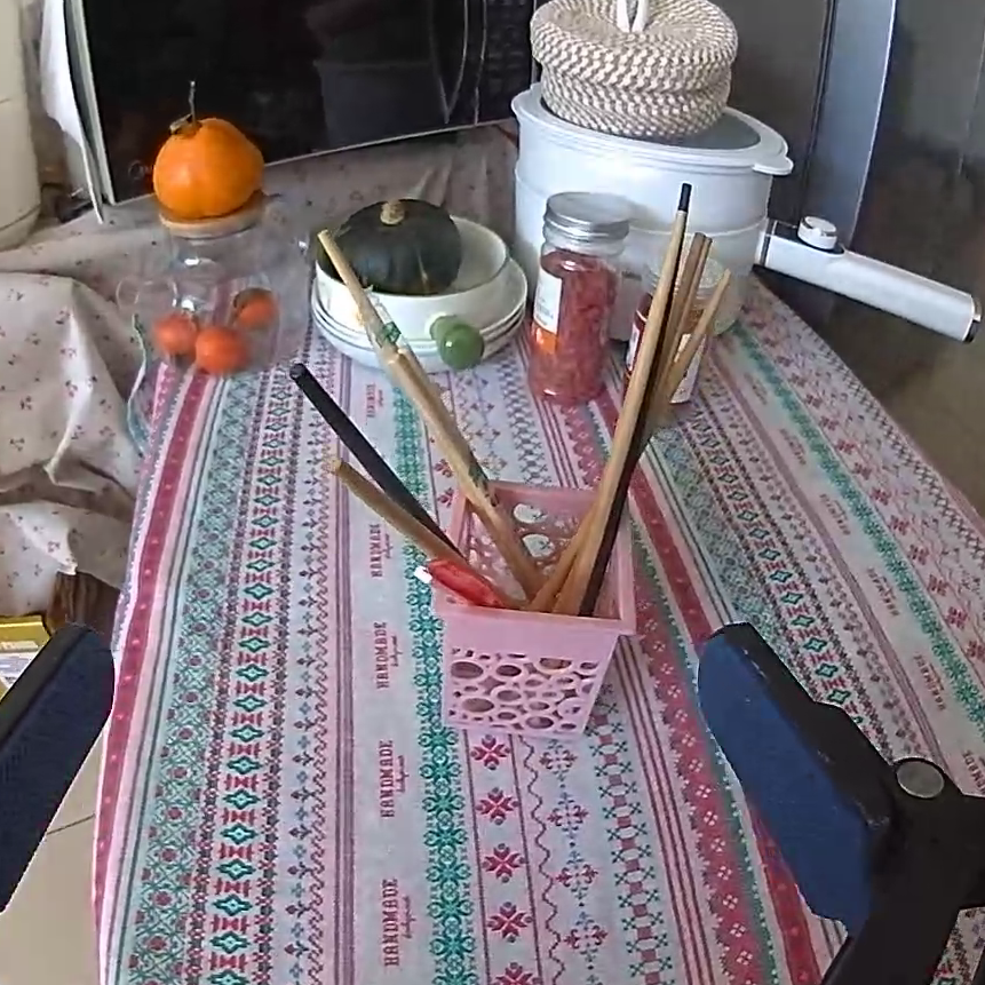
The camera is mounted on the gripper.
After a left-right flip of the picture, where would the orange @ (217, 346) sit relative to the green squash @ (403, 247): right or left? right
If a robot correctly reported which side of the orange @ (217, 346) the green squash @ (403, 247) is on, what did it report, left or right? right
